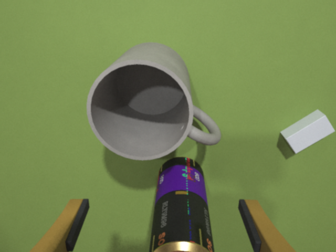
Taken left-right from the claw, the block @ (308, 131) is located 15 centimetres to the right.
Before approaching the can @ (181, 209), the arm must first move 1 centimetre to the right and 8 centimetres down.
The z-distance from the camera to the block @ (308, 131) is 29 centimetres.
